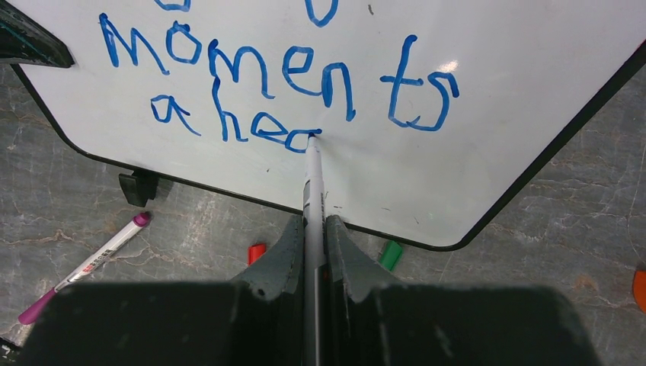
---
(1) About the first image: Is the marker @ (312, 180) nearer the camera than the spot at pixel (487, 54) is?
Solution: no
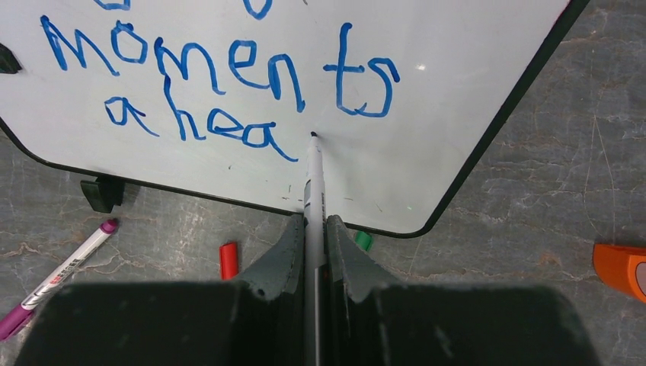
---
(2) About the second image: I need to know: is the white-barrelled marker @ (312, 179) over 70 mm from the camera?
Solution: yes
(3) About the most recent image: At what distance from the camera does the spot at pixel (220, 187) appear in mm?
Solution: 233 mm
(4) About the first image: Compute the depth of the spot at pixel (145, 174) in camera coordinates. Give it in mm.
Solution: 248 mm
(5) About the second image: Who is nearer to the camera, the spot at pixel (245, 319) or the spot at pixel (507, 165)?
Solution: the spot at pixel (245, 319)
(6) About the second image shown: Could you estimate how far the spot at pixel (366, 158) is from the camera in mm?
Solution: 191 mm
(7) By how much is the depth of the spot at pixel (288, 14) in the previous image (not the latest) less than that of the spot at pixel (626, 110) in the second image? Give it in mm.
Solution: 125 mm
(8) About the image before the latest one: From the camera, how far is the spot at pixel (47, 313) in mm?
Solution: 32 mm
